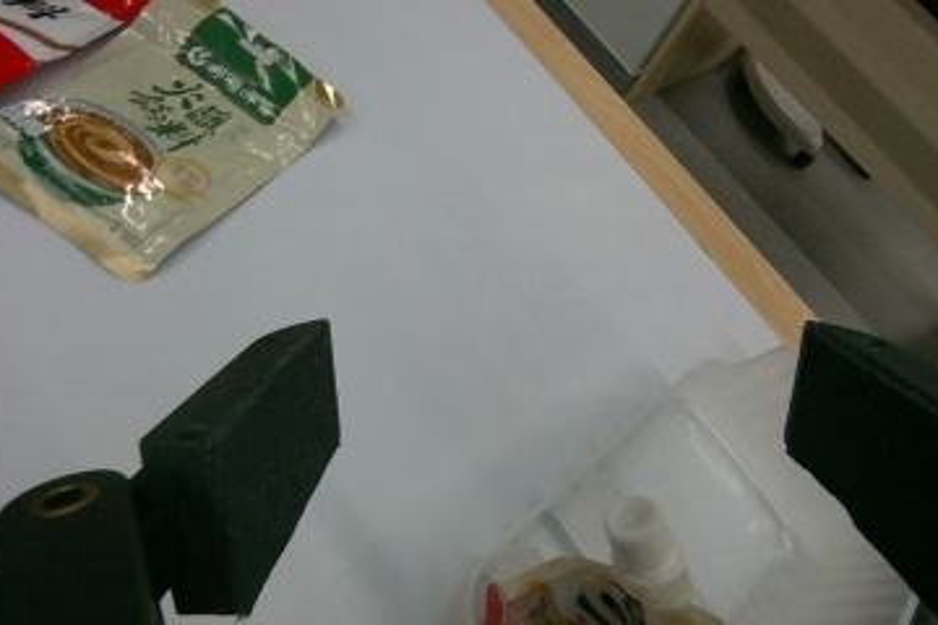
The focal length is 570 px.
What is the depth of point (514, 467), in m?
0.32
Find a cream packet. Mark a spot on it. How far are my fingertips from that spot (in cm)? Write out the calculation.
Where the fingertips would meet: pixel (557, 344), depth ≈ 11.2 cm
Cream packet: pixel (144, 139), depth ≈ 31.1 cm
Ahead = object depth − fingertip depth = 31.1 − 11.2 = 19.9 cm
Right of the fingertips ≈ -21.2 cm
Down from the fingertips ≈ -10.2 cm
Distance = √(ahead² + right² + down²) = √(19.9² + (-21.2)² + (-10.2)²) = 30.8 cm
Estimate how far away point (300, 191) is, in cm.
35.1
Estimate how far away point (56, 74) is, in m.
0.32
